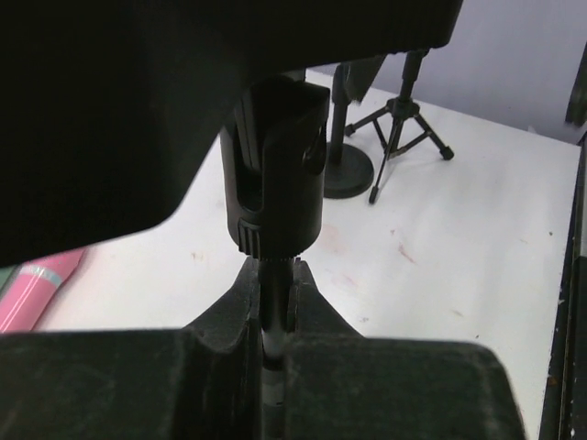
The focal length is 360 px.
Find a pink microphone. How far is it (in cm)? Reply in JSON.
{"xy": [39, 279], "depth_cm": 34.1}
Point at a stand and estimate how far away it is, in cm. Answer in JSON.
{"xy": [402, 107], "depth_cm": 44.9}
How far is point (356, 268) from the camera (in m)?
0.395
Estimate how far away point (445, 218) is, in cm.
44.5
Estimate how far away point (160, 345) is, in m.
0.033
